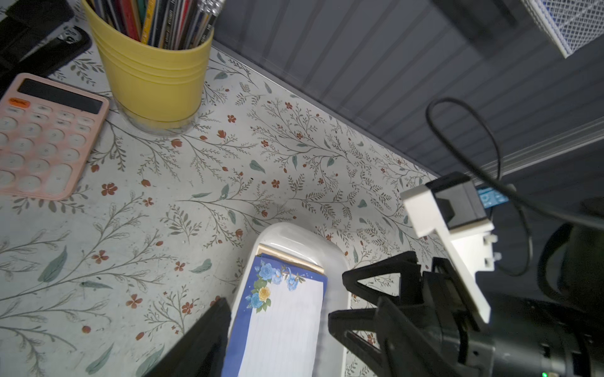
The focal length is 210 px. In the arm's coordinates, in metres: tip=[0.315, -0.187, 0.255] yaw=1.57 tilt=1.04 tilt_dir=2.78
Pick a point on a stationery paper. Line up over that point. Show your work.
Stationery paper: at (277, 319)
Going straight down, the gripper lands at: (208, 304)
Error right in the image ≈ 0.095 m
Error up in the image ≈ -0.019 m
Image right, in the arm's axes = (cos(yaw), sin(yaw)) = (cos(1.57), sin(1.57)) = (0.001, 1.000)
Image up, in the arm's axes = (-sin(yaw), cos(yaw)) = (-1.000, 0.001)
Move = error right * image right + error up * image up = 0.095 * (0.001, 1.000) + (-0.019) * (-1.000, 0.001) = (0.019, 0.095) m
Goal = tip + move = (0.315, -0.187) + (0.019, 0.095) = (0.334, -0.092) m
Distance to move = sqrt(0.019^2 + 0.095^2) = 0.097 m
Lined up before the move (within 0.02 m)? 0.097 >= 0.02, so no
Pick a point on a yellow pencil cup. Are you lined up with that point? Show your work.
Yellow pencil cup: at (156, 77)
Going straight down, the gripper lands at: (208, 304)
Error right in the image ≈ -0.110 m
Error up in the image ≈ 0.202 m
Image right, in the arm's axes = (cos(yaw), sin(yaw)) = (cos(1.57), sin(1.57)) = (0.001, 1.000)
Image up, in the arm's axes = (-sin(yaw), cos(yaw)) = (-1.000, 0.001)
Move = error right * image right + error up * image up = -0.110 * (0.001, 1.000) + 0.202 * (-1.000, 0.001) = (-0.202, -0.110) m
Goal = tip + move = (0.315, -0.187) + (-0.202, -0.110) = (0.113, -0.297) m
Distance to move = sqrt((-0.202)^2 + (-0.110)^2) = 0.230 m
Lined up (within 0.02 m)? 0.230 >= 0.02, so no
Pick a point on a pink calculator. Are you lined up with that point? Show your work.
Pink calculator: at (53, 115)
Going straight down, the gripper lands at: (208, 304)
Error right in the image ≈ -0.214 m
Error up in the image ≈ 0.191 m
Image right, in the arm's axes = (cos(yaw), sin(yaw)) = (cos(1.57), sin(1.57)) = (0.001, 1.000)
Image up, in the arm's axes = (-sin(yaw), cos(yaw)) = (-1.000, 0.001)
Move = error right * image right + error up * image up = -0.214 * (0.001, 1.000) + 0.191 * (-1.000, 0.001) = (-0.191, -0.214) m
Goal = tip + move = (0.315, -0.187) + (-0.191, -0.214) = (0.124, -0.401) m
Distance to move = sqrt((-0.191)^2 + (-0.214)^2) = 0.287 m
Lined up (within 0.02 m)? 0.287 >= 0.02, so no
